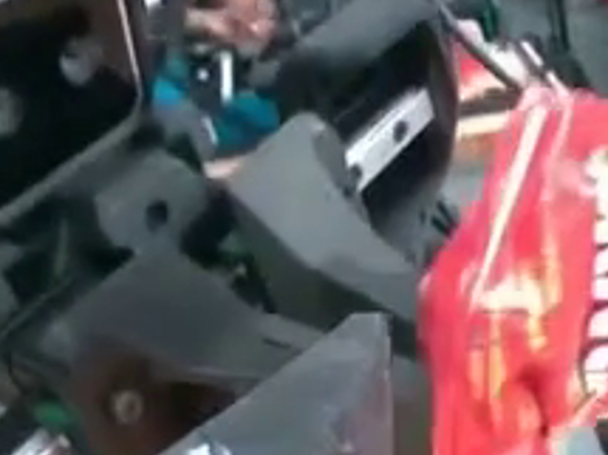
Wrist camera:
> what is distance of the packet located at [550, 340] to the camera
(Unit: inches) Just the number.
5.1
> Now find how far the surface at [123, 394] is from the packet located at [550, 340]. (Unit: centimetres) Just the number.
7.7
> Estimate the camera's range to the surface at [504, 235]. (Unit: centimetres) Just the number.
12.8
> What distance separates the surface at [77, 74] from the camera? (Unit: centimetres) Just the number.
18.7
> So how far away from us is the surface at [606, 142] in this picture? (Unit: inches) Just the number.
5.5
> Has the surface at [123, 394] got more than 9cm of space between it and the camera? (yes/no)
Yes
